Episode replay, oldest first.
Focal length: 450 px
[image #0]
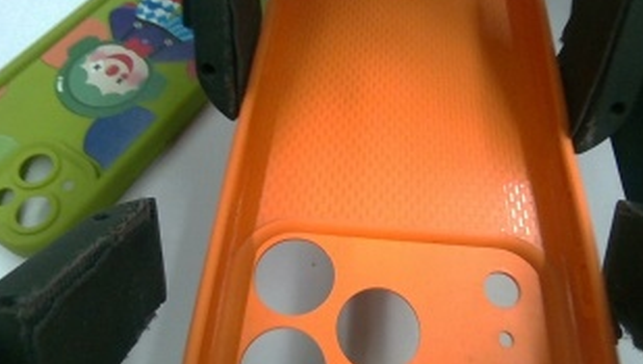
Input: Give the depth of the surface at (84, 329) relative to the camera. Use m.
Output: 0.064 metres
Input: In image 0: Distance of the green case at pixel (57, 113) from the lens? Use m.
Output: 0.184 metres
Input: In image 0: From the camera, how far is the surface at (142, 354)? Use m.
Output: 0.155 metres
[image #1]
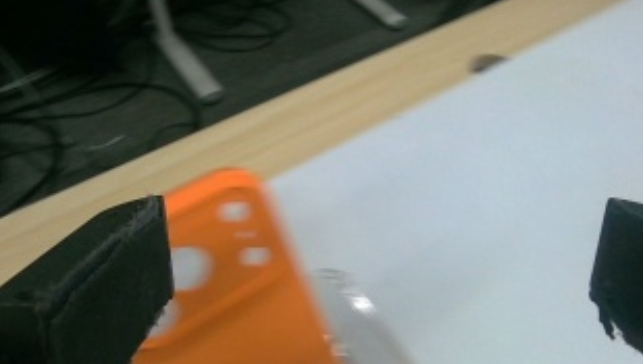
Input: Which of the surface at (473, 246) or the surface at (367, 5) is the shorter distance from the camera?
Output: the surface at (473, 246)
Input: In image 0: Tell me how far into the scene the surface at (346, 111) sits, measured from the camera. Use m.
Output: 0.111 metres
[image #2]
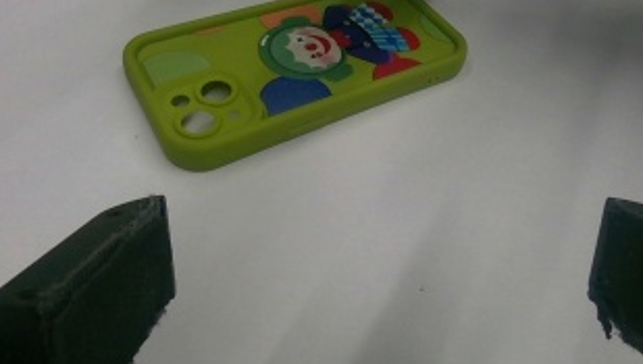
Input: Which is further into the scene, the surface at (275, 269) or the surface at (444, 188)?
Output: the surface at (444, 188)
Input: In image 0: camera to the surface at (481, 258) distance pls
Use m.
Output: 0.092 metres
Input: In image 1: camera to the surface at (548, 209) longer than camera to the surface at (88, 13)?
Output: nope
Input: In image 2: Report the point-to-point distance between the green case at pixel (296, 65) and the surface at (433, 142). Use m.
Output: 0.069 metres
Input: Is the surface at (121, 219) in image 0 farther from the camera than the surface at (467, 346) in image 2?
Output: nope
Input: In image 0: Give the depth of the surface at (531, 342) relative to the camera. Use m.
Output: 0.084 metres
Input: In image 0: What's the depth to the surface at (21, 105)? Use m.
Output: 0.186 metres
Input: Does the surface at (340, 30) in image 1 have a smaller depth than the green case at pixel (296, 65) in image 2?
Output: nope
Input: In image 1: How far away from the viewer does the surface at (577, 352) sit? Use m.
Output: 0.256 metres
